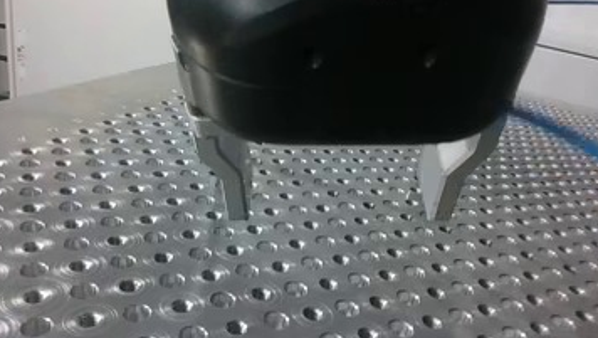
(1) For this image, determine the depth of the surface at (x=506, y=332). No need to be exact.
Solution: 0.19 metres
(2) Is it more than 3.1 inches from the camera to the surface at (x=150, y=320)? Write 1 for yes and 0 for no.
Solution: 1
